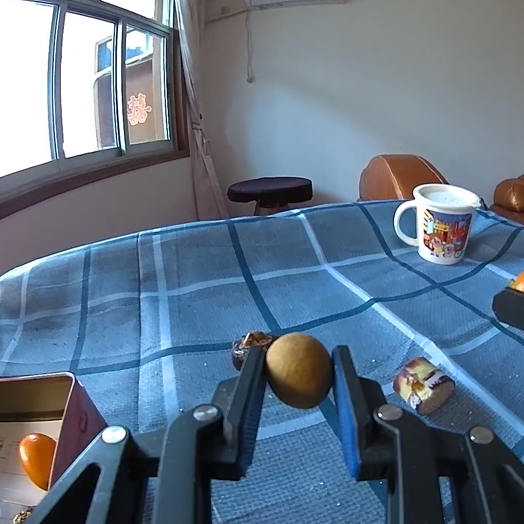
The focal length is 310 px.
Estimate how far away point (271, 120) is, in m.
2.247
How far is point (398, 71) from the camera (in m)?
1.916
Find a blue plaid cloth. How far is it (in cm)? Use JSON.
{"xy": [207, 295], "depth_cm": 33.1}
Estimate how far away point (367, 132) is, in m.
2.191
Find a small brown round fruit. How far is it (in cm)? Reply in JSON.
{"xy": [299, 370], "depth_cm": 10.3}
